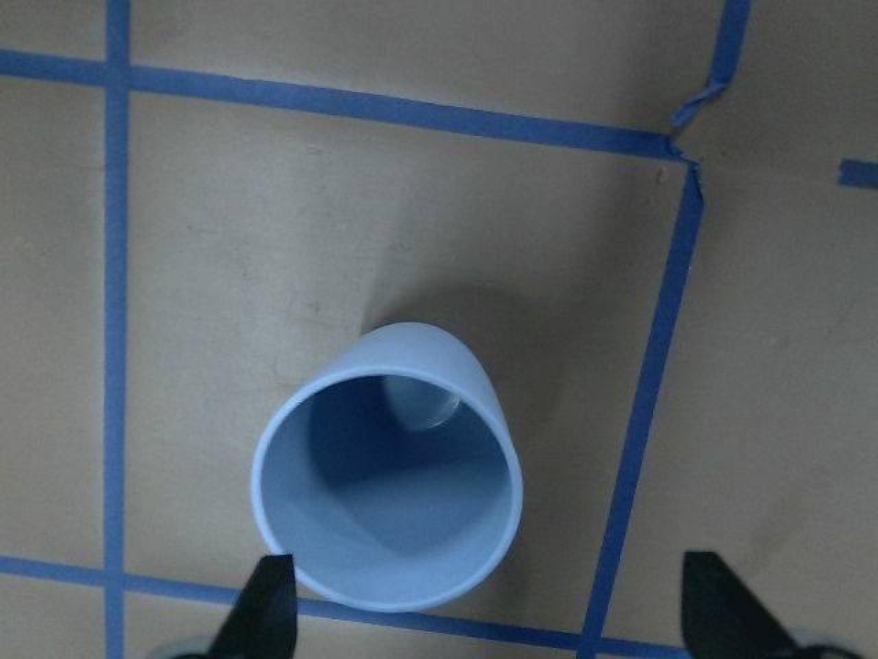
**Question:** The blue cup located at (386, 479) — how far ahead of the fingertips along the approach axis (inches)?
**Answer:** about 3.8 inches

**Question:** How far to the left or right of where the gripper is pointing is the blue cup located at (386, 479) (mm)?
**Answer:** left by 35 millimeters

